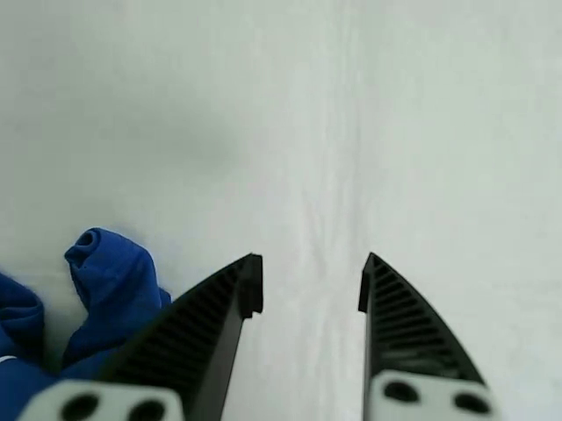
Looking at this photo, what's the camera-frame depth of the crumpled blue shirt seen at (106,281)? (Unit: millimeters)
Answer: 189 millimeters.
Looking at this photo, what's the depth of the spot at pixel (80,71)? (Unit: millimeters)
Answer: 201 millimeters.
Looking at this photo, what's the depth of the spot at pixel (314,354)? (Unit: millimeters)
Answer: 214 millimeters.
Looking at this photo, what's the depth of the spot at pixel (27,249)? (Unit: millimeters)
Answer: 221 millimeters.
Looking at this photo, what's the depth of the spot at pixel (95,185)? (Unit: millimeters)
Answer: 211 millimeters.
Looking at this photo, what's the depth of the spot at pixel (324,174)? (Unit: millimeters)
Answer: 197 millimeters.
